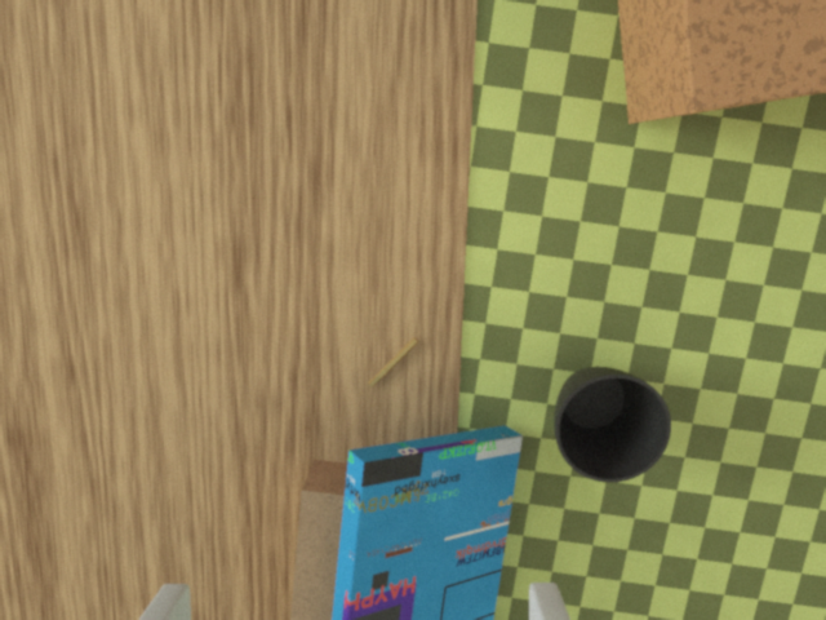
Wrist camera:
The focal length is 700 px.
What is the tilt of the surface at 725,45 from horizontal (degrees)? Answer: Approx. 0 degrees
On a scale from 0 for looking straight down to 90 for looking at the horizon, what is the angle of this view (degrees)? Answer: Approx. 12 degrees
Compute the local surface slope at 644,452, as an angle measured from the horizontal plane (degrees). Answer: Approx. 82 degrees
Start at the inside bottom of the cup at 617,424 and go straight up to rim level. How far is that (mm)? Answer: Approx. 39 mm
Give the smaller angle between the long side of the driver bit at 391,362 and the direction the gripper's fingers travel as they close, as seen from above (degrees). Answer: Approx. 45 degrees
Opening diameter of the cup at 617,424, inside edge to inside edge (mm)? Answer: Approx. 47 mm
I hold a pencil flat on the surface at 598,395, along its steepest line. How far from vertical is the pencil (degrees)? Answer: Approx. 90 degrees
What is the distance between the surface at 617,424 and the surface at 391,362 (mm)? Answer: Approx. 115 mm
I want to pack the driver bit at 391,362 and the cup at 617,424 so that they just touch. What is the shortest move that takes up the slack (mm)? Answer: Approx. 71 mm
